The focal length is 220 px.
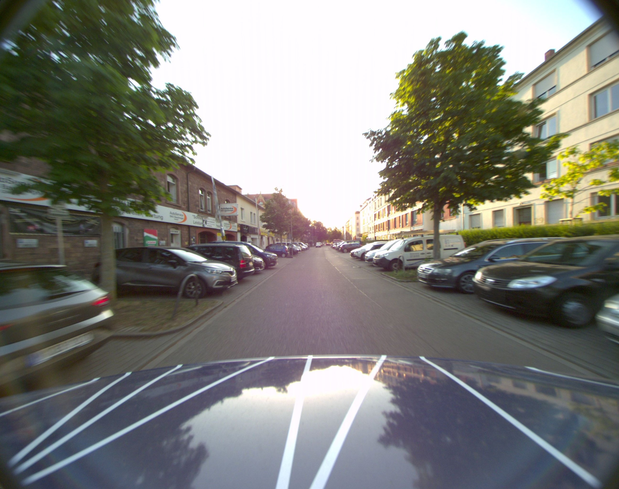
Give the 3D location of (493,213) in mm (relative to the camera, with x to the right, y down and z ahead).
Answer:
(17240, -3126, 20522)

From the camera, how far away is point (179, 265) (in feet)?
20.7

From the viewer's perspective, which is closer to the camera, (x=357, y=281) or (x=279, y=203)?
(x=357, y=281)

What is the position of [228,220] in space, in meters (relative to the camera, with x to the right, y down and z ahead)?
(-9.10, -2.91, 24.03)

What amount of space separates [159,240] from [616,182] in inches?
974

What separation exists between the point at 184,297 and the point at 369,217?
7545cm

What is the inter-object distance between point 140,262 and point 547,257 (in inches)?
438

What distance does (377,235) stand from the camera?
6605cm

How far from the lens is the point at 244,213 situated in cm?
2916

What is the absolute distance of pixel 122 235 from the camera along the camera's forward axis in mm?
11417

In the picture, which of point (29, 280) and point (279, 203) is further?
point (279, 203)

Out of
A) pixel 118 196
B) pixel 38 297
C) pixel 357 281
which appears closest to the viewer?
pixel 38 297

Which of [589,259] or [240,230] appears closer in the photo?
[589,259]

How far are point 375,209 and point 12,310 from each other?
69171 millimetres

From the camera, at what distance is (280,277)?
11.5m

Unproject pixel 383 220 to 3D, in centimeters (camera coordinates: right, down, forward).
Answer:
(1947, -700, 5839)

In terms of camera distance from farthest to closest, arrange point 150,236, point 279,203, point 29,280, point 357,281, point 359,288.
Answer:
point 279,203 → point 150,236 → point 357,281 → point 359,288 → point 29,280

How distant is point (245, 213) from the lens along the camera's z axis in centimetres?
2938

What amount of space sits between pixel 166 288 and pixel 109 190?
9.79 ft

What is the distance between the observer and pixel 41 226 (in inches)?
319

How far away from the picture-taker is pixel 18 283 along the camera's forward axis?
7.67 feet

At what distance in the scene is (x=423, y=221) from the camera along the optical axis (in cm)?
3447

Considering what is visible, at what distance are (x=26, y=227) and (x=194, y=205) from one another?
34.4ft
